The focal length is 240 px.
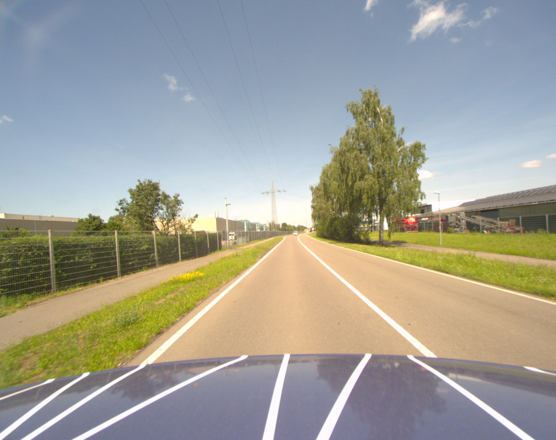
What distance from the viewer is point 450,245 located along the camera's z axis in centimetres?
2125

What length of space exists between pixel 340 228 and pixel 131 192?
27.4 metres

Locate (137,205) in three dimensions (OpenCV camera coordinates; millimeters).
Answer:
(-8387, -844, 14858)

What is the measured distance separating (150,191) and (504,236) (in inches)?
1247

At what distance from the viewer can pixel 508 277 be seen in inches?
270

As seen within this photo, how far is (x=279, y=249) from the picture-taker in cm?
2310

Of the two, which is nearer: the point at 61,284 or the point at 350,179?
the point at 61,284

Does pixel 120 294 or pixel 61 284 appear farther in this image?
pixel 61 284

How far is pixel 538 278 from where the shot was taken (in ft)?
20.9

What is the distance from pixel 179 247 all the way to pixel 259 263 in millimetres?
5370

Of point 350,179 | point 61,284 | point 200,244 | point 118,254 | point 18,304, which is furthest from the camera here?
point 350,179

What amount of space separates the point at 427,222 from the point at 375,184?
1135 inches

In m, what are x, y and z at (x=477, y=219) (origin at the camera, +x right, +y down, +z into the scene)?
(27.99, -0.05, 32.59)

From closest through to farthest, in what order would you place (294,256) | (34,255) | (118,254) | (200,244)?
(34,255) < (118,254) < (294,256) < (200,244)

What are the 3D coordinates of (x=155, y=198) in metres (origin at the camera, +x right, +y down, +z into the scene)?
(-7.33, -1.23, 14.82)

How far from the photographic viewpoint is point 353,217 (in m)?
30.1

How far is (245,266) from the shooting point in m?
11.3

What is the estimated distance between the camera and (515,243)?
60.3 ft

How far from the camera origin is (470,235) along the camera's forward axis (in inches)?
1118

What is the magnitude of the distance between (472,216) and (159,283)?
40637mm

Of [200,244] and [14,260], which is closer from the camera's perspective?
[14,260]

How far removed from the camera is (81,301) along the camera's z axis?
6959 mm

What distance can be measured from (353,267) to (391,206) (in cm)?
1200
